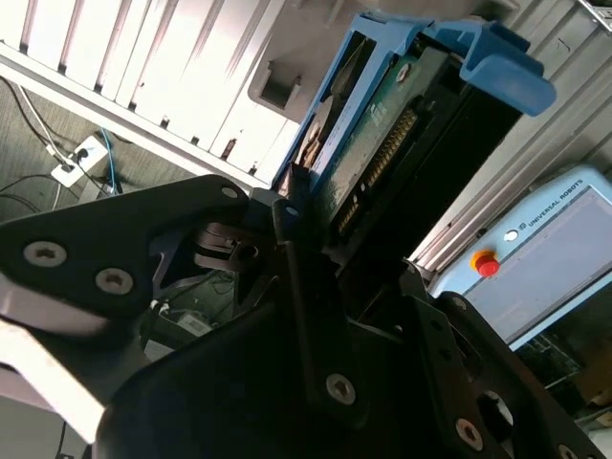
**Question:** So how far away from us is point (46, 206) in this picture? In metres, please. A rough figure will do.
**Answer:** around 1.46 metres

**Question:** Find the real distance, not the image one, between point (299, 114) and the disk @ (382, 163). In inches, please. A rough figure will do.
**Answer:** around 14 inches

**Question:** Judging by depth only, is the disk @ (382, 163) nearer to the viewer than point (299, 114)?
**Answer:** yes

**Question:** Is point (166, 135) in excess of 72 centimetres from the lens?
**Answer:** no

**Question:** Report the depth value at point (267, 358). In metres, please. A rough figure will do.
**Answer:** around 0.07 metres

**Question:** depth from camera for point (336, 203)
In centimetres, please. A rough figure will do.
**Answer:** around 12 centimetres

